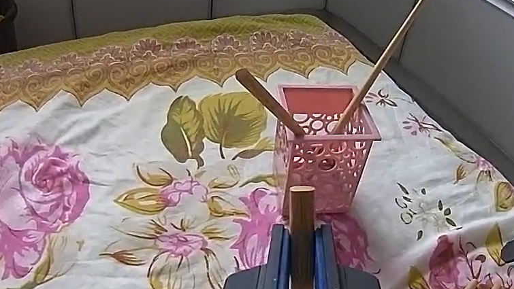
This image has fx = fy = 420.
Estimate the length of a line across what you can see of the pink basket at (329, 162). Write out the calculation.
Real span ≈ 12.0 cm
Edges: (327, 85), (327, 212)
Apparent span = 212 - 85 = 127 px
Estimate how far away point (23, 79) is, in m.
0.464
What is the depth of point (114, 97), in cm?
47.6
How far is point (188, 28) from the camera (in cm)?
61.7
